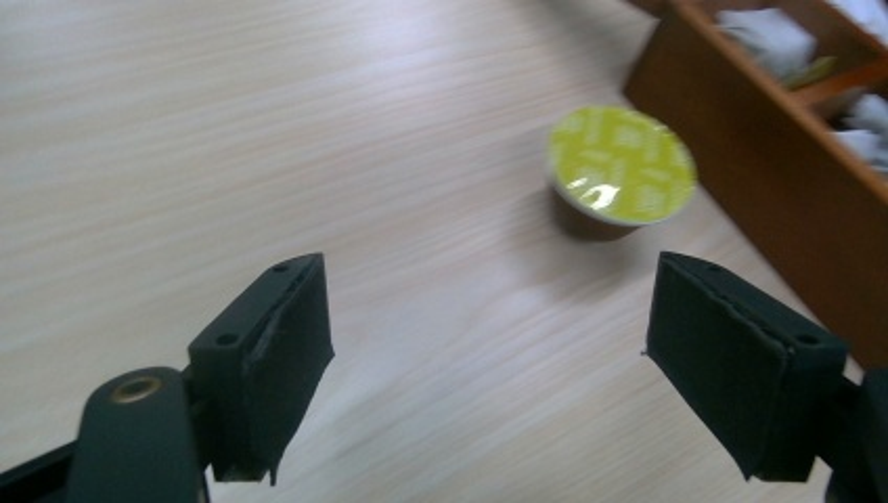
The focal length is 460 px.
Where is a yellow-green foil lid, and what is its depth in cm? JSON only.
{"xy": [625, 172], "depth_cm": 16.1}
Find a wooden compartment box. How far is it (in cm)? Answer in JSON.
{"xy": [801, 193], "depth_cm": 16.6}
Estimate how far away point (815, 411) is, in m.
0.063
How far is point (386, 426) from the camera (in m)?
0.148
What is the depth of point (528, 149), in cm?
20.8
